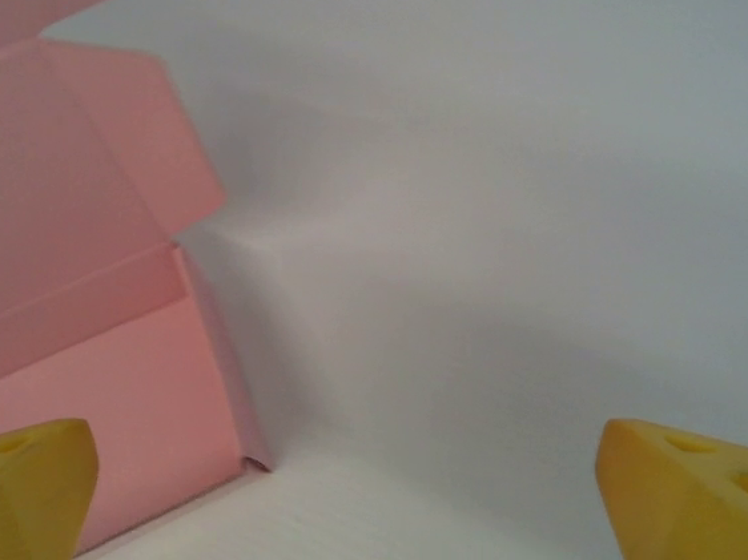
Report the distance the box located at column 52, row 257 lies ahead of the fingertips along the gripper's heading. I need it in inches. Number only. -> 4.8
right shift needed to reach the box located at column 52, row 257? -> no
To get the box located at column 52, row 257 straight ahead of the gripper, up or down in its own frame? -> down
